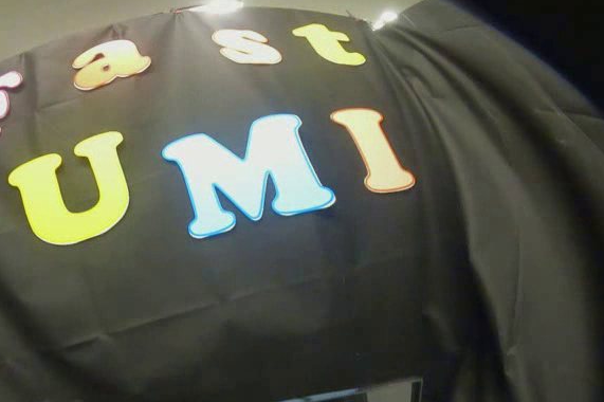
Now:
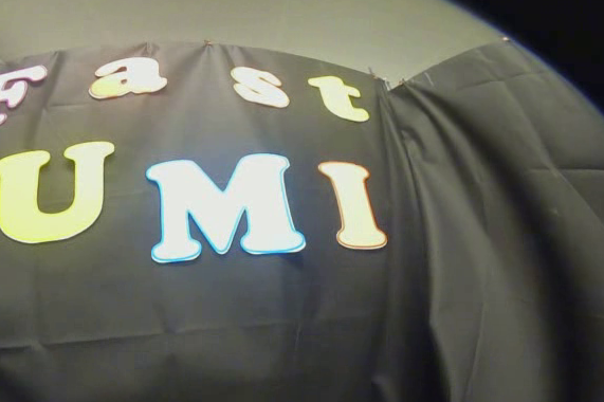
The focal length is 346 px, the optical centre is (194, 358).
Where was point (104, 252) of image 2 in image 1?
[143, 238]
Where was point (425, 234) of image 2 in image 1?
[451, 167]
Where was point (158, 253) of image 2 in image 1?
[195, 229]
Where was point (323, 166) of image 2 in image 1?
[335, 116]
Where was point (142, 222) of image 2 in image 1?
[172, 203]
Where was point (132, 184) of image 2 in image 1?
[152, 167]
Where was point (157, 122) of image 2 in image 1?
[155, 102]
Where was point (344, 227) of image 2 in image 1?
[370, 174]
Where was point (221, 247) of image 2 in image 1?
[254, 213]
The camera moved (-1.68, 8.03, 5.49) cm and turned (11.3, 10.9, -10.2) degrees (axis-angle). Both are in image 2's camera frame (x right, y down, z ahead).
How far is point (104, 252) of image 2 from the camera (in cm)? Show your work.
In image 1: (143, 238)
Lens distortion: too large to triangulate
Depth ≈ 79.5 cm
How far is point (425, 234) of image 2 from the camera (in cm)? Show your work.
In image 1: (451, 167)
Lens distortion: too large to triangulate
Depth ≈ 72.1 cm
